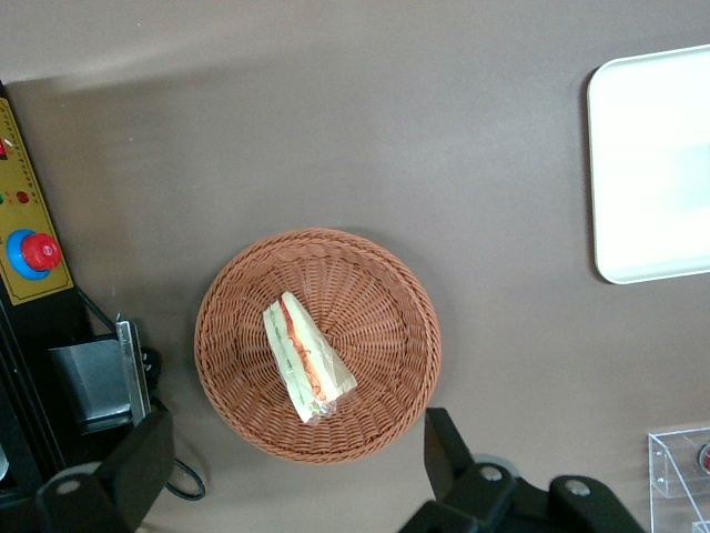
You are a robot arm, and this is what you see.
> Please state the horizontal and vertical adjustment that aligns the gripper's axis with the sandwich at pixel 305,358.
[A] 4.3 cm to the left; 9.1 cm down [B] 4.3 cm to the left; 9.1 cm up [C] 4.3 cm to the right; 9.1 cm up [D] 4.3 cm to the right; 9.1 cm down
A
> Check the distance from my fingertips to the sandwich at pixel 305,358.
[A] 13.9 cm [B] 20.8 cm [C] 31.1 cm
C
